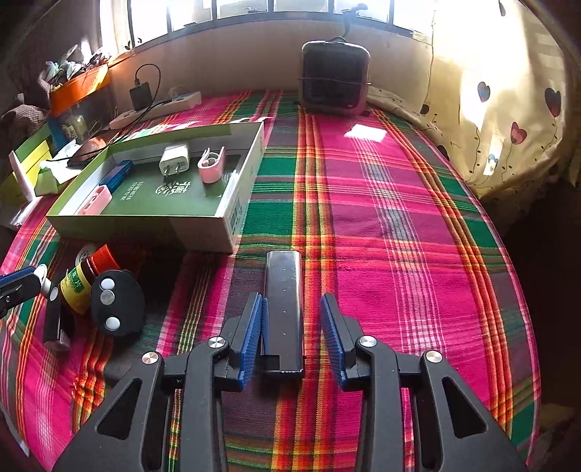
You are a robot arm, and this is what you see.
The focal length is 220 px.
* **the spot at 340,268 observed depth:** 0.14m
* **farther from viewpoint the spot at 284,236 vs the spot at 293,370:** the spot at 284,236
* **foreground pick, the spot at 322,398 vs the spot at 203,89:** the spot at 322,398
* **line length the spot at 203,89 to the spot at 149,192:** 0.45m
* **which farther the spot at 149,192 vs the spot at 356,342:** the spot at 149,192
